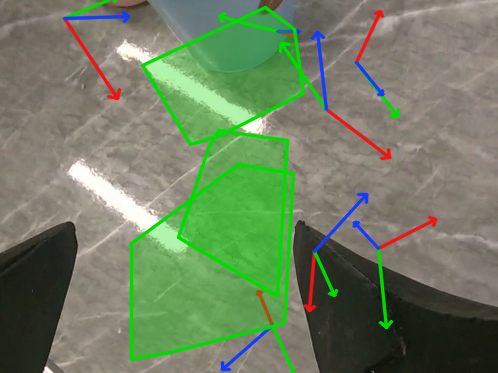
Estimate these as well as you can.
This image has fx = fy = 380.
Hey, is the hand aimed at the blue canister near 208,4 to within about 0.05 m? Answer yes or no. Yes
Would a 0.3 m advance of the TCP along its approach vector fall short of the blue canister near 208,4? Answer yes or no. No
